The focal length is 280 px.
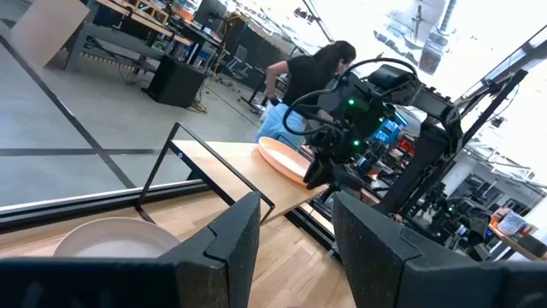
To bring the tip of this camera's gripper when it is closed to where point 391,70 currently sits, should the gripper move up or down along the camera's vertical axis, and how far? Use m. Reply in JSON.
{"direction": "up", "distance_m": 0.168}

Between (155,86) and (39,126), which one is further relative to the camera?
(155,86)

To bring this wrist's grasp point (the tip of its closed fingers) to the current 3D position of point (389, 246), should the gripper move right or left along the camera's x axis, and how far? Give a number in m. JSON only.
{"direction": "right", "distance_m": 0.017}

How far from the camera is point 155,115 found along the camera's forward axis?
3.301m

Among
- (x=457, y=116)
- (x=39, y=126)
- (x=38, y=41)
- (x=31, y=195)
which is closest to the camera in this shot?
(x=457, y=116)

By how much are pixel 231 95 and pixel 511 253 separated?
4.594 meters

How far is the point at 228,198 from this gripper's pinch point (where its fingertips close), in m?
0.294

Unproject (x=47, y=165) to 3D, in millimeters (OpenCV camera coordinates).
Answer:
(-1405, 56, 1688)

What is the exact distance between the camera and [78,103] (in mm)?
2558

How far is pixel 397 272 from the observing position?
0.203 feet

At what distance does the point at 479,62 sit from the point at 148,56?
14.082ft

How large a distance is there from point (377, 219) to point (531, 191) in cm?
510.4

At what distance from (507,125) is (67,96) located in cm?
529.8

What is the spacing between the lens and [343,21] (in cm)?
452.4

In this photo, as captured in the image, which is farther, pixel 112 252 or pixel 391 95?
pixel 391 95

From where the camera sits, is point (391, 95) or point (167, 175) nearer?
point (391, 95)

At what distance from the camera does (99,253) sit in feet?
1.217

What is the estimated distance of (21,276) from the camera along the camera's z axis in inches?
1.36

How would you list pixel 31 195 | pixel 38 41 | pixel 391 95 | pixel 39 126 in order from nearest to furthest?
1. pixel 391 95
2. pixel 31 195
3. pixel 39 126
4. pixel 38 41

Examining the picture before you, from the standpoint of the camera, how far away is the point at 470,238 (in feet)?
8.246

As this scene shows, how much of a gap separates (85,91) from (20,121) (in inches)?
40.56

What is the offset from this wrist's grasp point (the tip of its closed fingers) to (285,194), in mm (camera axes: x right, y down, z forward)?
(8, 51, 399)

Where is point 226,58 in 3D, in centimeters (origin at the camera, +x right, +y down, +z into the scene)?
(-89.7, -178.3, 503.6)

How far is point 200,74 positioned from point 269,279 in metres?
3.749

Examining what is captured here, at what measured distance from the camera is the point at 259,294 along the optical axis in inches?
18.49

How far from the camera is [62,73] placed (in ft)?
9.518

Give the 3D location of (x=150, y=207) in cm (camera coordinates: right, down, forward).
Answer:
(-22.9, 9.4, 50.7)
